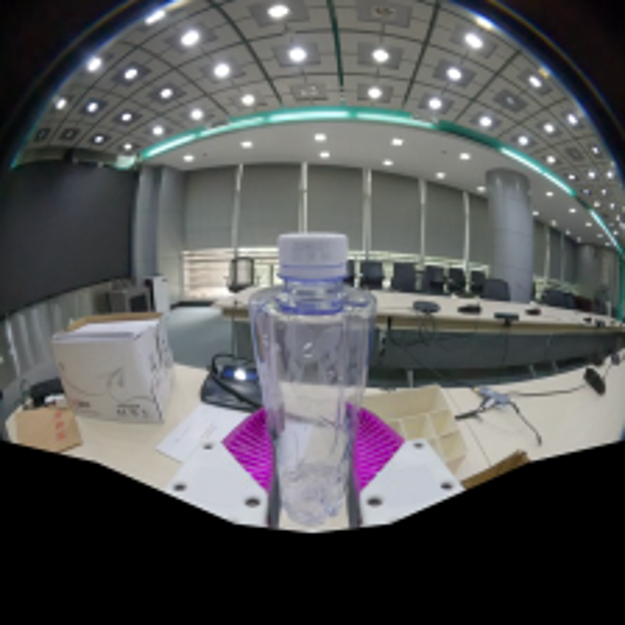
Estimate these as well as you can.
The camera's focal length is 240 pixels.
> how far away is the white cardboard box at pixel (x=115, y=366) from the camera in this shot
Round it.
0.4m
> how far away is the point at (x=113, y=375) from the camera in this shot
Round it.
0.4m
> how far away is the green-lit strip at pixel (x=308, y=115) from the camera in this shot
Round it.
2.6m
